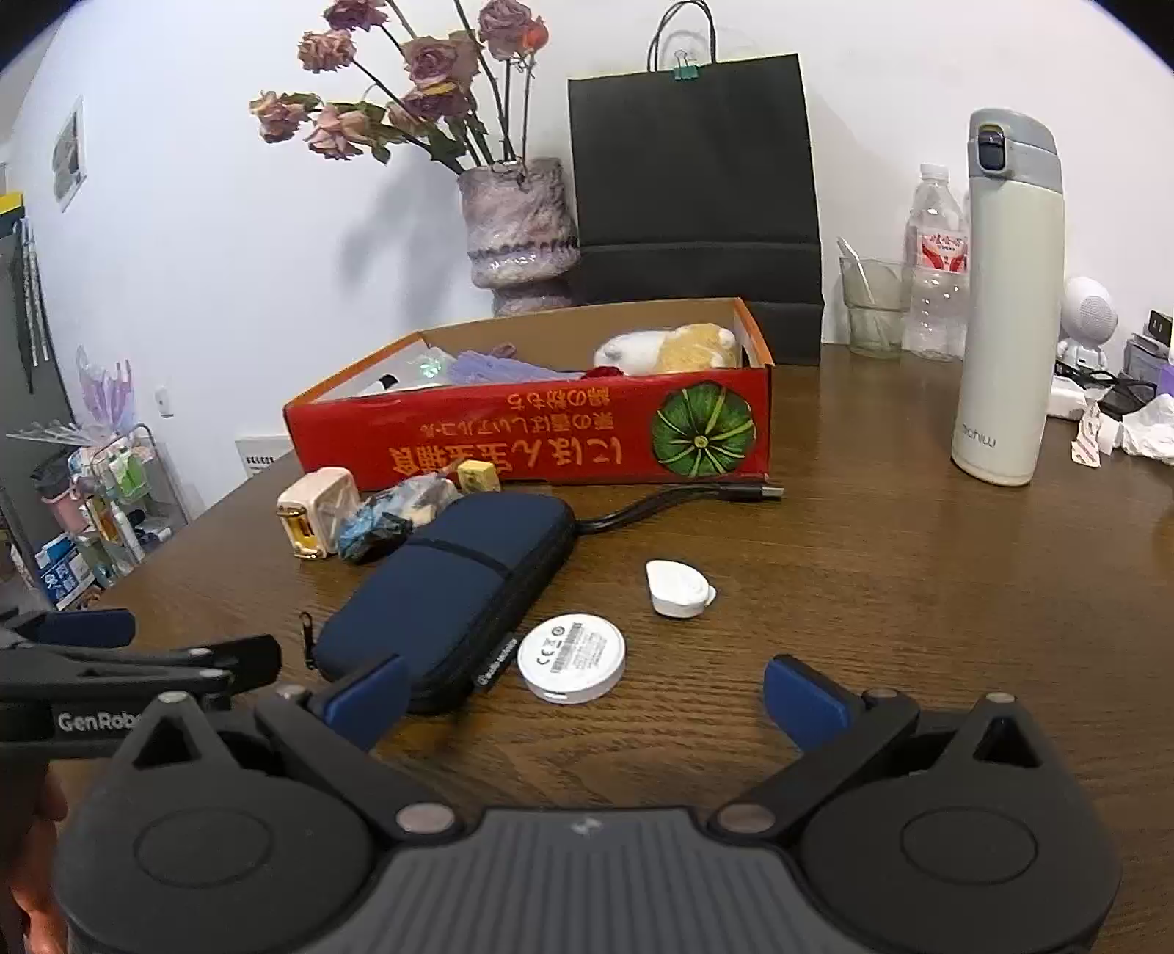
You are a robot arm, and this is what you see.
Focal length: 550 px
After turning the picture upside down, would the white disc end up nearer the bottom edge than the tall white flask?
No
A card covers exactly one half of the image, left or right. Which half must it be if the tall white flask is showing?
Left
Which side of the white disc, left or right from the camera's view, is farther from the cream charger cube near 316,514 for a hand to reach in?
Right
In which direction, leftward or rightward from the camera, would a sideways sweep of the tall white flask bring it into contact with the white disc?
Leftward
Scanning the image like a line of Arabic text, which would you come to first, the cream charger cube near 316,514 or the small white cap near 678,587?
The small white cap
